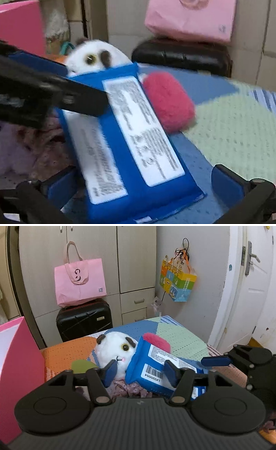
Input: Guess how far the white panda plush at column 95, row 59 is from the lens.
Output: Its depth is about 0.206 metres.
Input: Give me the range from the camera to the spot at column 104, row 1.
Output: 1.207 metres, roughly.
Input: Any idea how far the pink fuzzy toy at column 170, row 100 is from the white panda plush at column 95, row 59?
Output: I get 0.077 metres.
